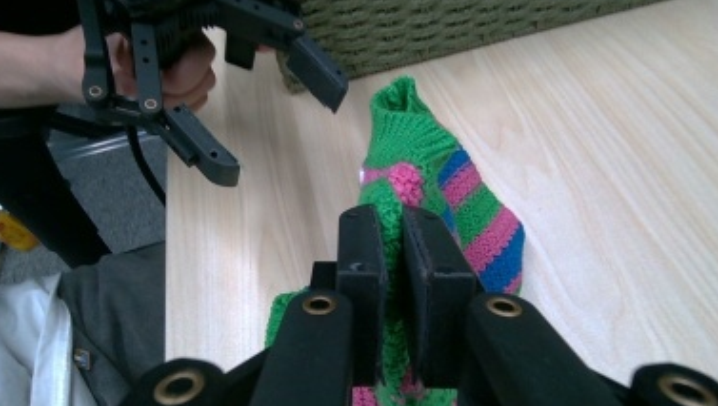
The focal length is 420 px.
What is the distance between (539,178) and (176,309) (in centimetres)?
24.5

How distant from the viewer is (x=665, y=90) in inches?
11.76

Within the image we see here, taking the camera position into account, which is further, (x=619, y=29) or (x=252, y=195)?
(x=619, y=29)

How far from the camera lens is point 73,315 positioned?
353mm

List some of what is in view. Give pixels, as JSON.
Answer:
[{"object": "knit garment", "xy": [438, 195]}]

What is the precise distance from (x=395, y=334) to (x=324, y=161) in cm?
22.0

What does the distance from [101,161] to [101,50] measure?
48.81 inches

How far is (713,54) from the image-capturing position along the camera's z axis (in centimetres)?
31.2

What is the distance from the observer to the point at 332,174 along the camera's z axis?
0.965 ft

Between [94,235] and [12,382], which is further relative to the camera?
[94,235]

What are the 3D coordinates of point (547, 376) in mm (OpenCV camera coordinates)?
(24, 22, 53)

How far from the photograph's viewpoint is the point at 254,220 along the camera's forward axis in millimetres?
281

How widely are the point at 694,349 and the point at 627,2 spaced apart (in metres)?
0.277

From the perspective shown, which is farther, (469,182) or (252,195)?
(252,195)

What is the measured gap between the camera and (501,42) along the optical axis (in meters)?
0.348

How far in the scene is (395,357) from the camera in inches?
3.74

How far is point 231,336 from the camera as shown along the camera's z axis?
9.35 inches

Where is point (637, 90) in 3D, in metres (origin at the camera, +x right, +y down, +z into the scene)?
(0.199, -0.081, 0.302)
